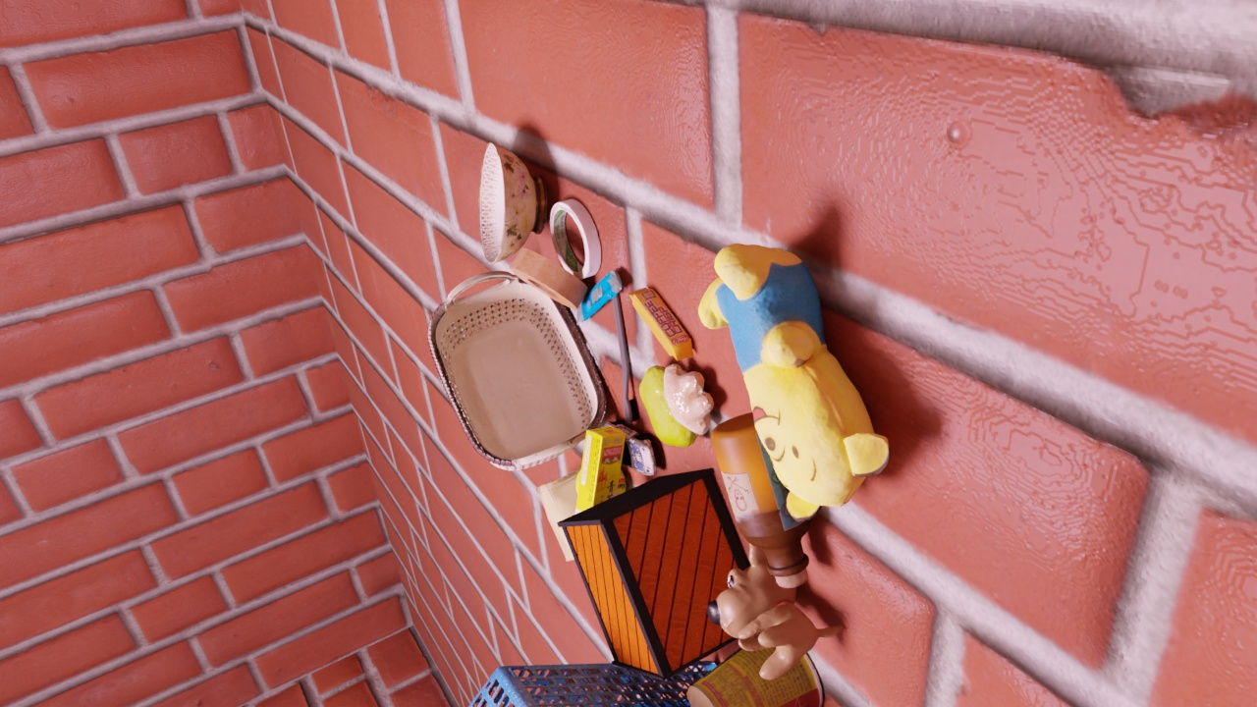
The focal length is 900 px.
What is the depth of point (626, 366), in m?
1.044
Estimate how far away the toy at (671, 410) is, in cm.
93.2
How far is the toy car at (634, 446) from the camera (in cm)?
109.1
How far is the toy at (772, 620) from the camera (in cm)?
86.4
